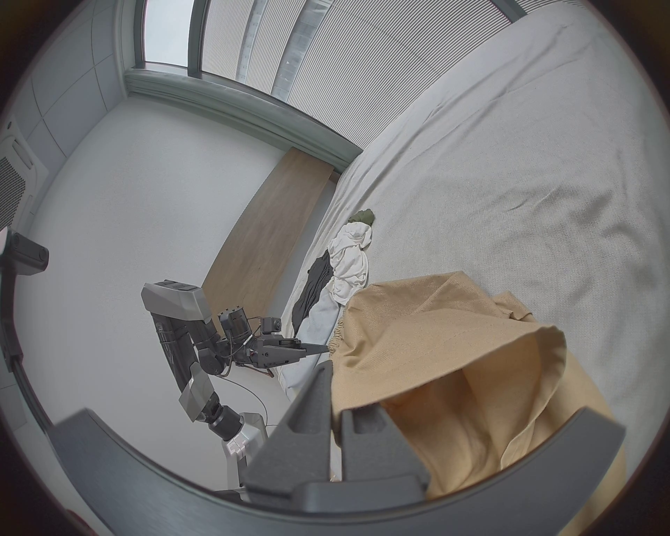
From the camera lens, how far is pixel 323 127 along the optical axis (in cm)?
108.8

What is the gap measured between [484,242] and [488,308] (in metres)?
0.12

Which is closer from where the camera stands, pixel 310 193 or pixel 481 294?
pixel 481 294

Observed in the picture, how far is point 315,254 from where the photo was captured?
3.035 ft

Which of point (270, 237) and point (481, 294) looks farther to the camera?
point (270, 237)

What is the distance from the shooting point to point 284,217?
3.684ft

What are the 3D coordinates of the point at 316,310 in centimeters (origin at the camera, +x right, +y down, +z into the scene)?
(-5.5, 12.7, 54.2)

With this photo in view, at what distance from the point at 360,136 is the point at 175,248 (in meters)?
1.45

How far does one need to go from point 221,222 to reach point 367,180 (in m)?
0.91

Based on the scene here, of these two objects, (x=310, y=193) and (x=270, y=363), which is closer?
(x=270, y=363)

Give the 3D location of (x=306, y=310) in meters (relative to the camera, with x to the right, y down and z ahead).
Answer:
(-0.094, 0.139, 0.592)

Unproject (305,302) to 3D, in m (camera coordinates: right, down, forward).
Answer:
(-0.100, 0.119, 0.625)

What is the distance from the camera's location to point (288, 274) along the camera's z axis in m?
1.09

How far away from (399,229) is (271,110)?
4.240ft

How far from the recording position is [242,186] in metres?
1.11

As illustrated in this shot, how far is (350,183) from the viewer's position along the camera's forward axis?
100.9 cm

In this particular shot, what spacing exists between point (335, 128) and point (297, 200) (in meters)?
0.64

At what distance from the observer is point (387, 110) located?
0.91 meters

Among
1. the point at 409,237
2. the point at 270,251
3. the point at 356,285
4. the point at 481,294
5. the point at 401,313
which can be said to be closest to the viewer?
the point at 481,294

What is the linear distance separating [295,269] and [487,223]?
3.365 ft

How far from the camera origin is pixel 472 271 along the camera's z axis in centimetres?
19.8

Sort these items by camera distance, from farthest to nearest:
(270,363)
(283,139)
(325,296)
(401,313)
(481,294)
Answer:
1. (283,139)
2. (325,296)
3. (270,363)
4. (401,313)
5. (481,294)

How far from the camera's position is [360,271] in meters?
0.43
